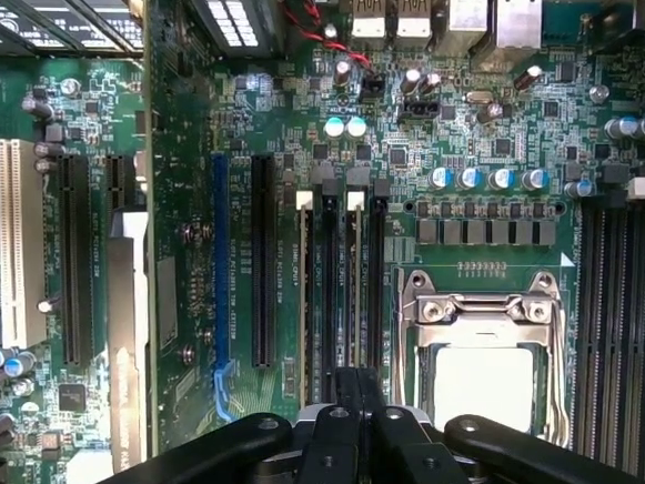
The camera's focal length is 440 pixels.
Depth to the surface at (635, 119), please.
It's 7.3 in away.
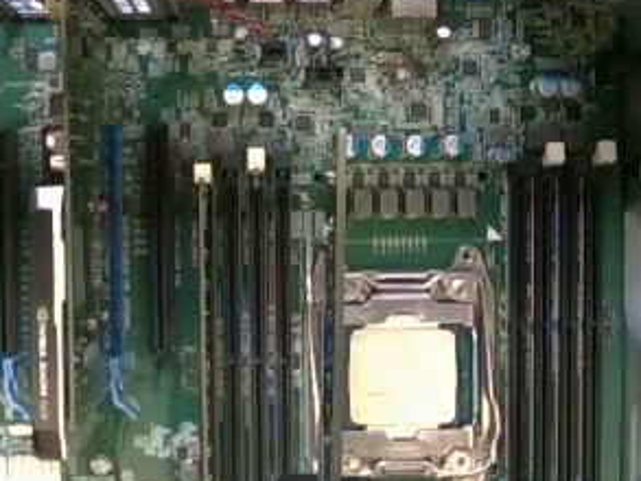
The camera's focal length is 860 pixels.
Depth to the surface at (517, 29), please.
It's 13.9 in away.
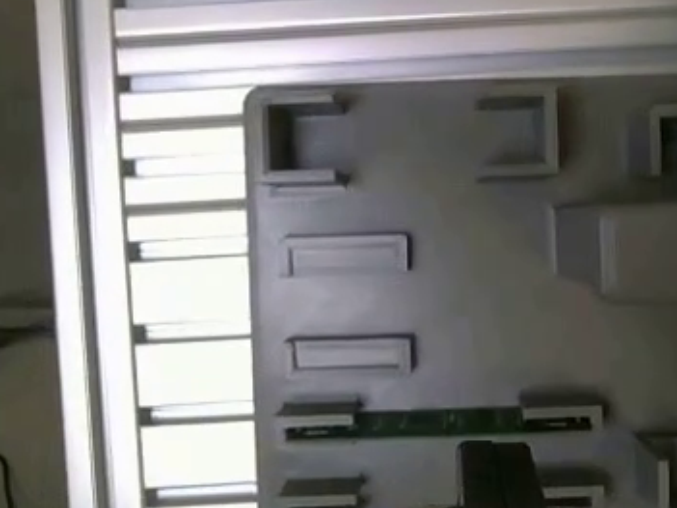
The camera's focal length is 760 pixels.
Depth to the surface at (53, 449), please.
It's 50.8 in away.
